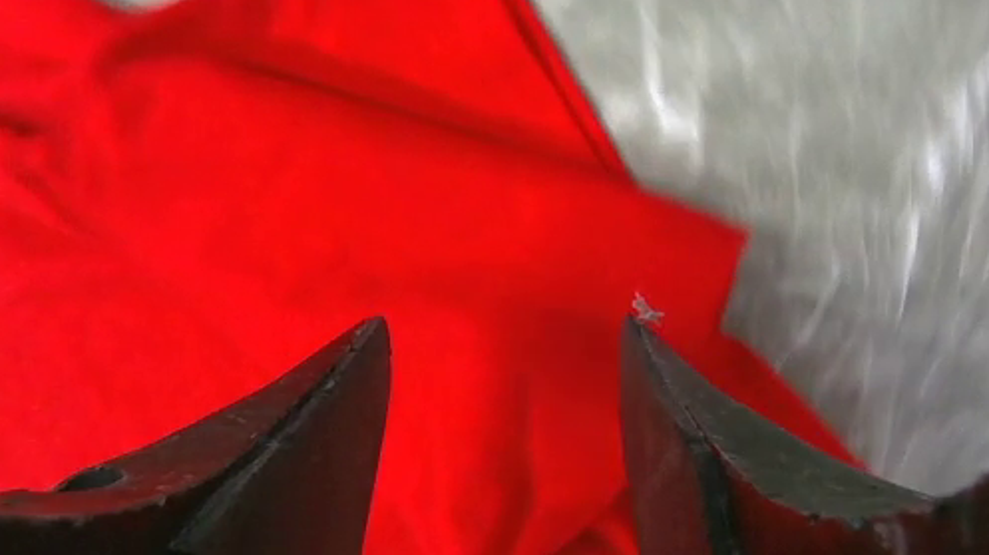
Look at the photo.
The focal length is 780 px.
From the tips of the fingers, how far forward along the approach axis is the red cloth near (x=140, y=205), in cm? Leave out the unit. 6.2
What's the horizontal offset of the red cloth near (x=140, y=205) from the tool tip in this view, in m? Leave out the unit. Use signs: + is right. -0.102
